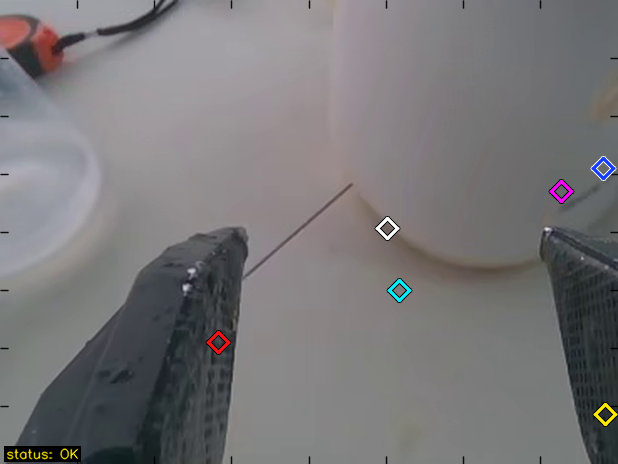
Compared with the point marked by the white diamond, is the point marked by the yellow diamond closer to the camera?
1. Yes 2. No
1
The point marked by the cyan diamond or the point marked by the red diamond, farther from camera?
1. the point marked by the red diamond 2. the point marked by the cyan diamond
2
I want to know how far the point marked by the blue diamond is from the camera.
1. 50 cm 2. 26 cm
2
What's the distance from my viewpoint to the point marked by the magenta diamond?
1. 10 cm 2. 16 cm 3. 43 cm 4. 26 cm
4
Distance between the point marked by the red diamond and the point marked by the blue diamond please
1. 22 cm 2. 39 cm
1
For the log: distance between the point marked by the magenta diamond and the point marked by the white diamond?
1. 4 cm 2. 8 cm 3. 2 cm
2
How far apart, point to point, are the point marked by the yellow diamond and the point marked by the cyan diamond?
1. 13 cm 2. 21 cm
2
